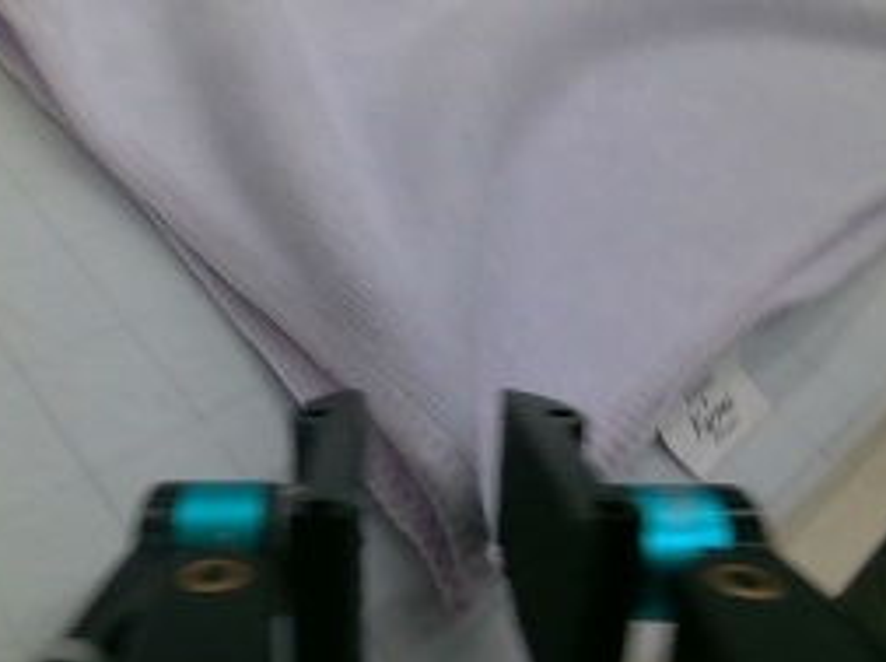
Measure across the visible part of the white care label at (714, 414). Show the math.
Actual size ≈ 1.3 cm
Edges: (693, 393), (740, 440)
Apparent size = √((740 − 693)² + (440 − 393)²) = 66 px
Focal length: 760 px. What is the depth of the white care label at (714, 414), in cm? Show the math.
Distance from the camera = focal length × actual size ÷ apparent size = 760 × 1.3 ÷ 66 = 15.0 cm
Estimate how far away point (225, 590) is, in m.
0.07
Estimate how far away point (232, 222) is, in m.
0.14
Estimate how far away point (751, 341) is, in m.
0.17
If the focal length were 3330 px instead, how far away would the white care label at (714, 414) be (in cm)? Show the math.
Distance from the camera = focal length × actual size ÷ apparent size = 3330 × 1.3 ÷ 66 = 65.6 cm
